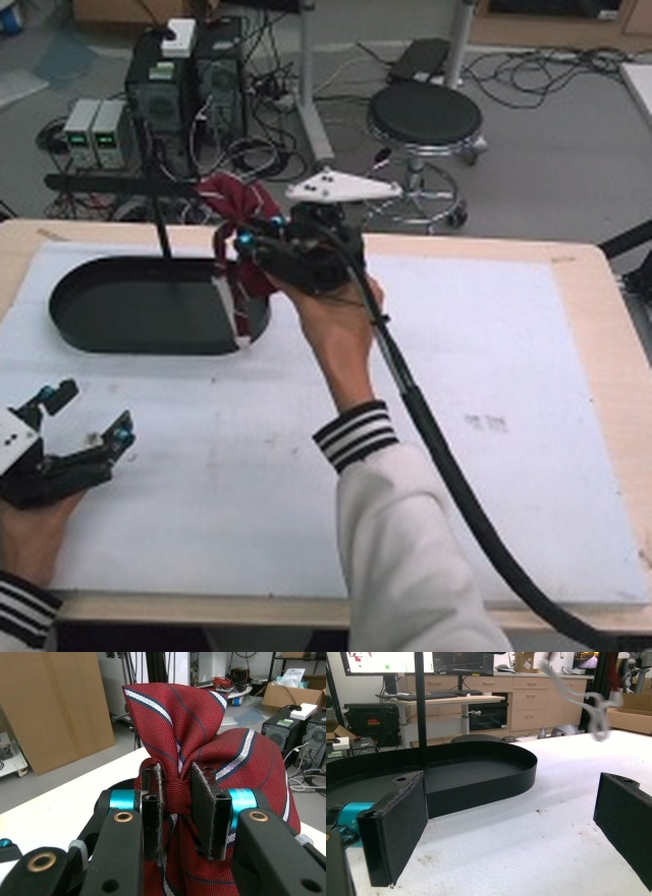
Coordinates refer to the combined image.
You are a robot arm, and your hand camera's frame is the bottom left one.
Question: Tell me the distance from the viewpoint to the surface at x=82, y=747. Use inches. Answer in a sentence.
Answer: The range from the camera to the surface at x=82, y=747 is 74.1 in.

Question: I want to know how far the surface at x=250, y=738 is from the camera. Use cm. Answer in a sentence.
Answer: The z-distance from the camera to the surface at x=250, y=738 is 11.9 cm.

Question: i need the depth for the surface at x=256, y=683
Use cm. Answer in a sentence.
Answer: The range from the camera to the surface at x=256, y=683 is 285.8 cm.

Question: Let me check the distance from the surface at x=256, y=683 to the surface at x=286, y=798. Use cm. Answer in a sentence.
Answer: The surface at x=256, y=683 and the surface at x=286, y=798 sit about 319.4 cm from each other.

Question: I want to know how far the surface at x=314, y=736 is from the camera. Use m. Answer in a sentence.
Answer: In camera coordinates, the surface at x=314, y=736 has a depth of 1.440 m.

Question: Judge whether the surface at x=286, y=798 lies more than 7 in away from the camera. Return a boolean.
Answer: false

